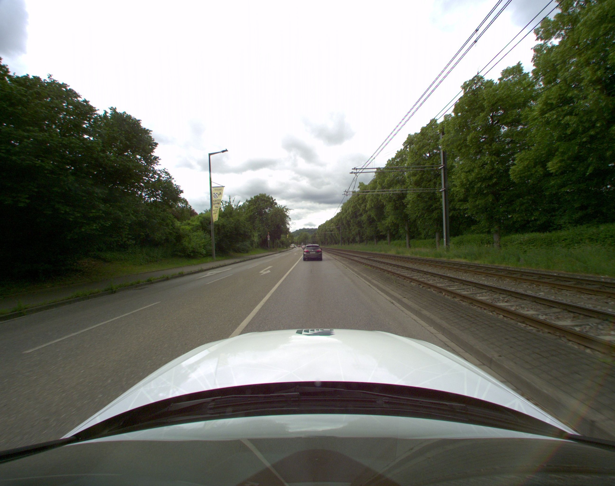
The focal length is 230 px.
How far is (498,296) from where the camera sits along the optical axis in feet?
20.3

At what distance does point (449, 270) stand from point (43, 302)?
620 inches

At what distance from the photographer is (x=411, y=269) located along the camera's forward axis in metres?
12.3

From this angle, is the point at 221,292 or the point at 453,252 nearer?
the point at 221,292

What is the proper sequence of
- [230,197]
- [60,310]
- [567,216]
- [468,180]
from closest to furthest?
[60,310] → [567,216] → [468,180] → [230,197]

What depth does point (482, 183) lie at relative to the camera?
16.0 m

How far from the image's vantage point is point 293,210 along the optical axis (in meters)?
62.0

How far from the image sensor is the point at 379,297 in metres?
6.39

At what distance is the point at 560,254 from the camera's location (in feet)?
32.8

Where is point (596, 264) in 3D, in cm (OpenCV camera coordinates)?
(1025, 82, 828)

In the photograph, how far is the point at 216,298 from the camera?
261 inches

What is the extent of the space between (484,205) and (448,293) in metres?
13.7

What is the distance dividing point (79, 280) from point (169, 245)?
8.82 meters

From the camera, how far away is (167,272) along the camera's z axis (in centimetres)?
1448

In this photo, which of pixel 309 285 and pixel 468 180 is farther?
pixel 468 180

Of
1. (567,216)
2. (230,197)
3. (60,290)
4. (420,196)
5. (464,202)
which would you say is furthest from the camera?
(230,197)

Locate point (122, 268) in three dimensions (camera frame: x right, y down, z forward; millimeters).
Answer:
(-11391, 1566, 13821)

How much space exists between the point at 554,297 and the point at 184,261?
22056 millimetres

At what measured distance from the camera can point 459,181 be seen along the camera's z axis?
17571 mm

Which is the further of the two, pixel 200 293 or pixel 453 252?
pixel 453 252

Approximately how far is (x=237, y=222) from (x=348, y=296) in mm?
24912

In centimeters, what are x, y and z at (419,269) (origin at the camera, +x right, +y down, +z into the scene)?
(533, 135, 1136)

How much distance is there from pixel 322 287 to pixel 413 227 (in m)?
28.2
